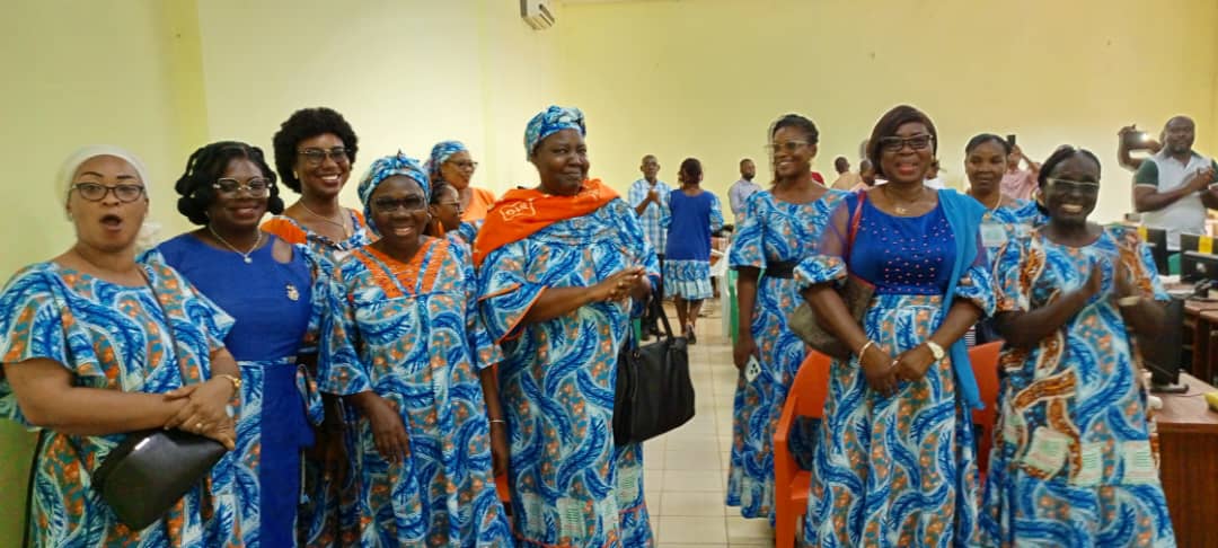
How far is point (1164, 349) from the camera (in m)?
2.525
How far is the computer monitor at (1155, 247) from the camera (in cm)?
404.3
